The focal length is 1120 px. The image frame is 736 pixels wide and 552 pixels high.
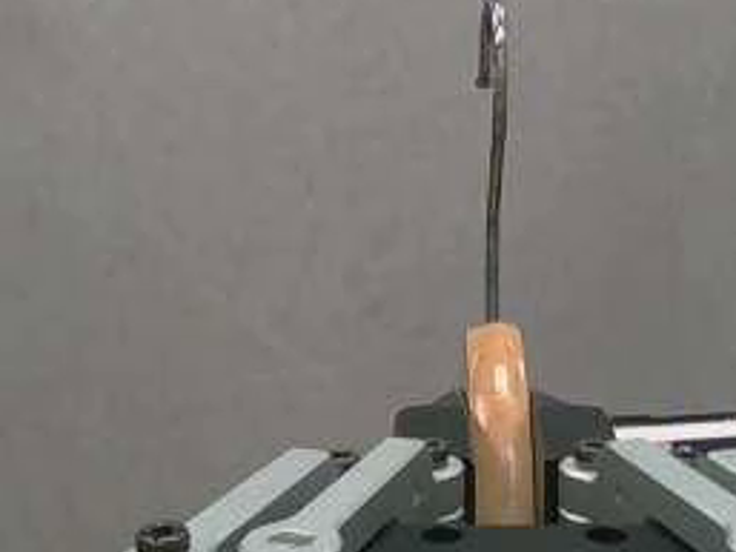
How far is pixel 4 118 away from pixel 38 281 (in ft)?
0.761

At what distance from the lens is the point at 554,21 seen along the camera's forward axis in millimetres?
1554

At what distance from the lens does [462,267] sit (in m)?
1.553

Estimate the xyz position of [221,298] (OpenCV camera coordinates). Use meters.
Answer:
(-0.197, 0.028, 1.561)

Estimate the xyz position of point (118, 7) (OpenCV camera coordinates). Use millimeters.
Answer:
(-348, -380, 1571)

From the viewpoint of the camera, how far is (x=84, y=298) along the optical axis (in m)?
1.566

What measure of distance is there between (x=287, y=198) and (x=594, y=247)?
0.431 meters

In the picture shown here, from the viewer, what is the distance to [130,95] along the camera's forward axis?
1.568 m

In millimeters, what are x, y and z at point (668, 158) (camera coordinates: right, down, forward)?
(424, -166, 1548)

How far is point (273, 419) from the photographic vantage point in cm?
155.7

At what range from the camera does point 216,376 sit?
156.0cm

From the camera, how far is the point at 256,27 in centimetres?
156.5

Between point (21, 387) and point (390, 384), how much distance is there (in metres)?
0.499

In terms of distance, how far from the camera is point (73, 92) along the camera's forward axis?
5.153ft

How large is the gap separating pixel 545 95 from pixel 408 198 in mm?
242

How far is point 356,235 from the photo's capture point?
5.110 feet

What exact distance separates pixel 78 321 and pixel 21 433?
16.6 cm

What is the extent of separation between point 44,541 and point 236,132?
0.606m
